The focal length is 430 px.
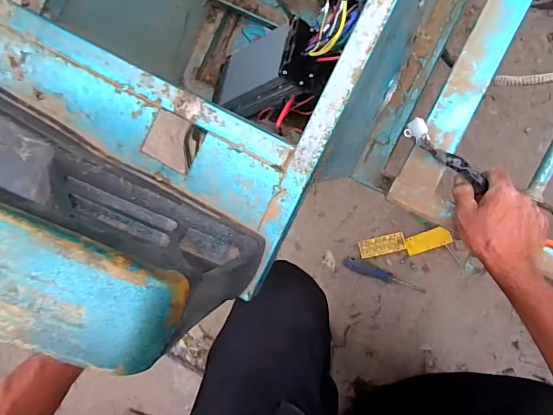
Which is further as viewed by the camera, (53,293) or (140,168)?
(140,168)

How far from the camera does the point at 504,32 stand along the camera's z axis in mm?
477

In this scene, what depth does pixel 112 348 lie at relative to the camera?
0.615 ft

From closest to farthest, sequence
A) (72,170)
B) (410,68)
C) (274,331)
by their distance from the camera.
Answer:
(72,170) < (274,331) < (410,68)

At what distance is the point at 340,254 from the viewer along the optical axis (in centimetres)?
90.2

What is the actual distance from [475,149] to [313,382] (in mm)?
550

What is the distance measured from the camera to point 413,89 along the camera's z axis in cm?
58.1

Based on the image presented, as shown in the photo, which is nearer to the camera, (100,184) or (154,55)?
(100,184)

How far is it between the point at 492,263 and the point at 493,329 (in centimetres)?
46.3

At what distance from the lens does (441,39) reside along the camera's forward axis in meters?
0.571

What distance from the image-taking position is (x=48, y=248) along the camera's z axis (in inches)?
6.96

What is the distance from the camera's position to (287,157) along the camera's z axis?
12.17 inches

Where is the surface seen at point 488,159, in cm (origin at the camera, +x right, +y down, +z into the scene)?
(41.7, -9.4, 80.1)

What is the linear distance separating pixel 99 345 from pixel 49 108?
0.813 feet

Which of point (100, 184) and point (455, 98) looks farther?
point (455, 98)

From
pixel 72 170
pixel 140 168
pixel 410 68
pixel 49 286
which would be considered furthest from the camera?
pixel 410 68

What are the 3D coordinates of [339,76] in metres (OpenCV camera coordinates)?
(0.045, -0.093, 0.295)

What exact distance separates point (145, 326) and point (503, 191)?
42.6 centimetres

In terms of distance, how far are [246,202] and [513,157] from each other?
2.246ft

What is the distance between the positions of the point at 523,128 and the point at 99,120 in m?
0.761

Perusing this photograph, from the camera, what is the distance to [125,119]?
34.1cm

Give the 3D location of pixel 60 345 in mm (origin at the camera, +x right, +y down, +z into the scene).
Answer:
(-86, 55, 185)

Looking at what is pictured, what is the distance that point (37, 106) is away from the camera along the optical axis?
1.187 ft
